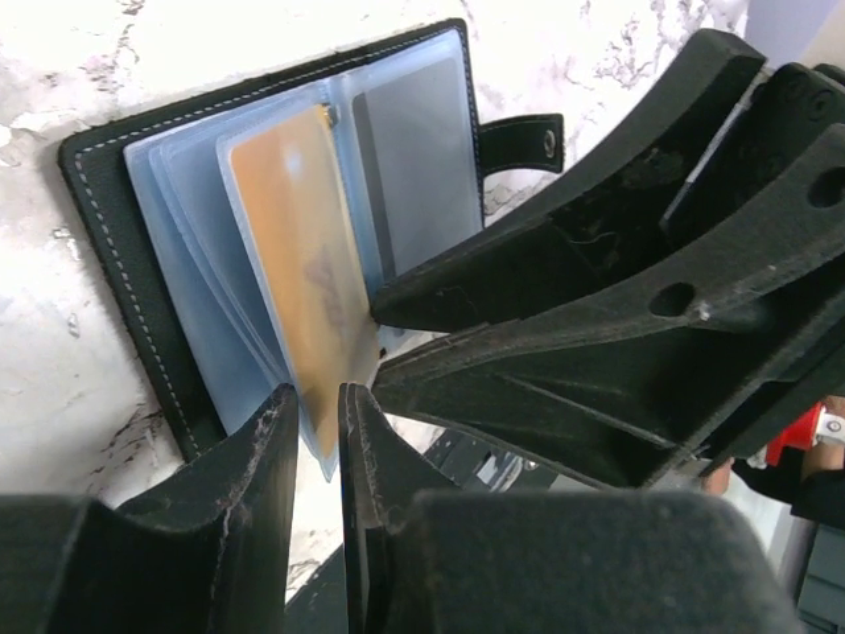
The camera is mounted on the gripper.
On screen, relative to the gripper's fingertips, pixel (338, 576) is lower.
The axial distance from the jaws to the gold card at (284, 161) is 40 mm.
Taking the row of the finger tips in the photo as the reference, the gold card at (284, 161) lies above it.
